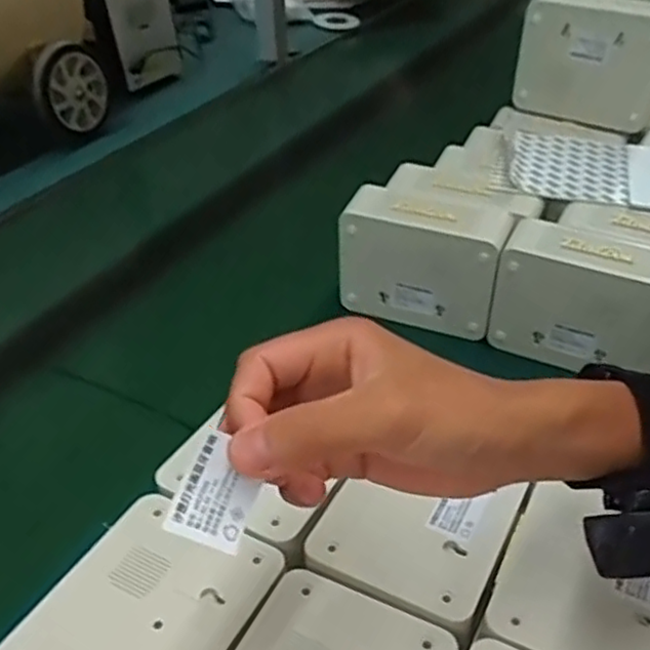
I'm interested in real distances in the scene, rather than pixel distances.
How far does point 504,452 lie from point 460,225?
12.71 inches

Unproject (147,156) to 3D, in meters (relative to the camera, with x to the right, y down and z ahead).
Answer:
(-0.297, -0.276, 1.223)

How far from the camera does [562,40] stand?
69.1 cm

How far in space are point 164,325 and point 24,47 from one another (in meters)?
0.514

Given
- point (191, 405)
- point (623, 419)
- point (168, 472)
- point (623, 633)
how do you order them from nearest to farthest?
point (623, 419)
point (623, 633)
point (168, 472)
point (191, 405)

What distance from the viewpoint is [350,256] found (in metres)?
0.612

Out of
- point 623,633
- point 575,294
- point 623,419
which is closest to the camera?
point 623,419

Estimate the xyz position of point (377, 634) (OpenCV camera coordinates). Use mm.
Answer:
(28, 162, 346)

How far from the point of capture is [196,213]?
128.6cm

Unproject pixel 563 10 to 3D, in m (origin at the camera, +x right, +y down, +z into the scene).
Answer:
(0.224, -0.289, 0.678)

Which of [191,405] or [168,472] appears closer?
[168,472]

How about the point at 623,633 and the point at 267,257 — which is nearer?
the point at 623,633

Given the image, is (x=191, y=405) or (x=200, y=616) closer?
(x=200, y=616)

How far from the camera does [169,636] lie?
346 millimetres

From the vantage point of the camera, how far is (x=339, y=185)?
1.313 meters

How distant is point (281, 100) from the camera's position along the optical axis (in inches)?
47.98

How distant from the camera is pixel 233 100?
1.200m

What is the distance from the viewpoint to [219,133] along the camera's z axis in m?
1.235

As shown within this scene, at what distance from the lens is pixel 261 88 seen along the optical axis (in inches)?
47.12

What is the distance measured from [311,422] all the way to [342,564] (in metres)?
0.162

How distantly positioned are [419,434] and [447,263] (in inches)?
13.39

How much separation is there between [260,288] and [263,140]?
0.261 metres

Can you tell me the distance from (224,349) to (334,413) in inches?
42.42
